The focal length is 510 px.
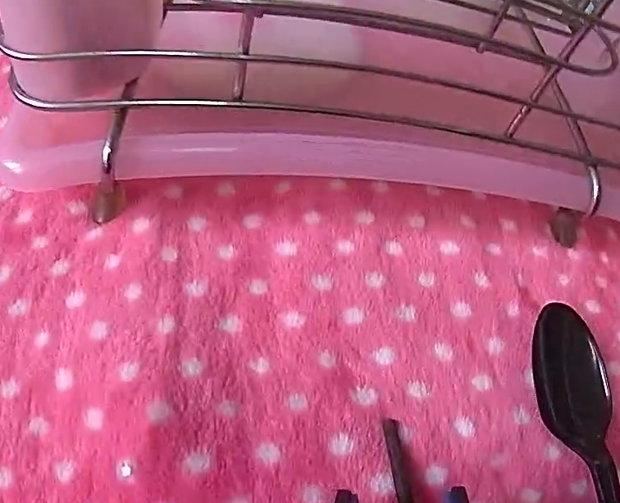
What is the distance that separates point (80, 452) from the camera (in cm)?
12.6

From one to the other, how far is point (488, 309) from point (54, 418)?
0.15m

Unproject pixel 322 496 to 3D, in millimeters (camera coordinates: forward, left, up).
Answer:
(129, -2, -68)

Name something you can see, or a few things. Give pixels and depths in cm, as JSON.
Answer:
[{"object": "thin dark chopstick", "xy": [408, 478], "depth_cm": 13.5}, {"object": "pink plastic drip tray", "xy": [325, 167], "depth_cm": 16.4}]

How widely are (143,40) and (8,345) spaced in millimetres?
103

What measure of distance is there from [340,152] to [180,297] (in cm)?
6.8

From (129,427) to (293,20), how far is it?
162 mm

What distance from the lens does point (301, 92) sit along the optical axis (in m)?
0.17

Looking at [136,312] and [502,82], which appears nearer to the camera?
[136,312]

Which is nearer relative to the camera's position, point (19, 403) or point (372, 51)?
point (19, 403)

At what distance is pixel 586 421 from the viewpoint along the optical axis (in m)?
0.14

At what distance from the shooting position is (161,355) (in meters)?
0.15

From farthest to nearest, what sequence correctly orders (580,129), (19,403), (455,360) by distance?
(580,129) → (455,360) → (19,403)

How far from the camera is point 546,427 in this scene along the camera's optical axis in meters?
0.15

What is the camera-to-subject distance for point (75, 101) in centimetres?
15.0

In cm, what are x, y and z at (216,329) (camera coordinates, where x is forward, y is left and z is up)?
(15.5, 3.0, -2.3)

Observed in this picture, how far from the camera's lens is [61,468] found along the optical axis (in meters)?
0.12

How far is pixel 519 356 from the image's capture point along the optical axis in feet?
0.54
